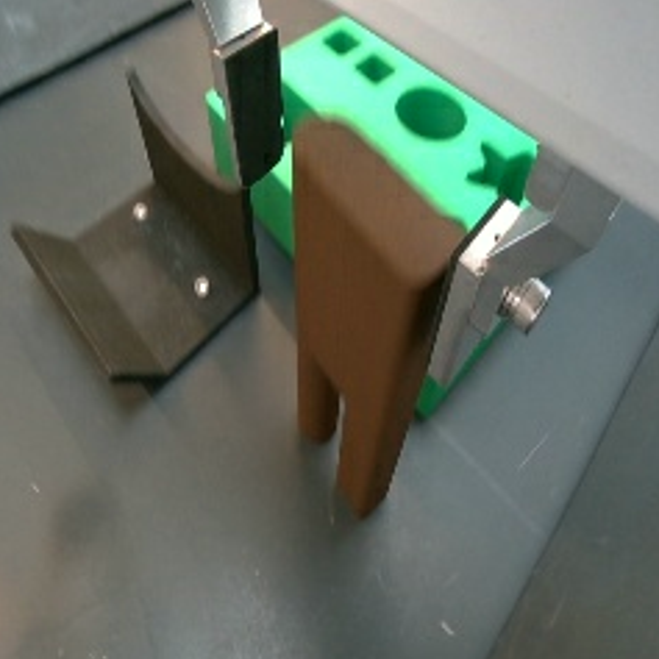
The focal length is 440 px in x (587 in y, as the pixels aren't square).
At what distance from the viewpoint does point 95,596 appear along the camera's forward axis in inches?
8.50

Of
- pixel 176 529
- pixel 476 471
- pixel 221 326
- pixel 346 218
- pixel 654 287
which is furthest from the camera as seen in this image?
pixel 654 287

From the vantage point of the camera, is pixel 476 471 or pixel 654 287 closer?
pixel 476 471

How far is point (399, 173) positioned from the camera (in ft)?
0.442

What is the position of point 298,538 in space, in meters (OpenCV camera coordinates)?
(-0.017, 0.084, 0.233)

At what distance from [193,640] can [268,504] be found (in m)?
0.061

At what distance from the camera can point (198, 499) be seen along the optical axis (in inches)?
9.45

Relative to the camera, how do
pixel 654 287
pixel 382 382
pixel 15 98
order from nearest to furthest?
pixel 382 382
pixel 654 287
pixel 15 98

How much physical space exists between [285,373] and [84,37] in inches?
13.60

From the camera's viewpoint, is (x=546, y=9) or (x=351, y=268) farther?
(x=351, y=268)

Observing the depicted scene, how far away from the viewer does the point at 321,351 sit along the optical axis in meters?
0.186

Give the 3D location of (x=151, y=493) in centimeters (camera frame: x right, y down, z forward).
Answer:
(-10.0, 6.9, 24.0)

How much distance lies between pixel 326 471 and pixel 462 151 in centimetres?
18.8

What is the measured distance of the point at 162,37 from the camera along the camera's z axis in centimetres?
44.4

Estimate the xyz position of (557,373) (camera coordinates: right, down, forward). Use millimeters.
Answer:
(150, 22, 286)

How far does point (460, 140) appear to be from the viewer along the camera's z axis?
0.307 meters

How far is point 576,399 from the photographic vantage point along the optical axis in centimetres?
27.8

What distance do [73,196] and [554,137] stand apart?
36.4 centimetres

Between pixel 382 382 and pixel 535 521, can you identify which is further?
pixel 535 521

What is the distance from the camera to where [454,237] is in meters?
0.124

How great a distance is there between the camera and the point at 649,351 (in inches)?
11.14

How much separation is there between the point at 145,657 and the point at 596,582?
215 millimetres

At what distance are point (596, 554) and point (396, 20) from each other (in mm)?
213
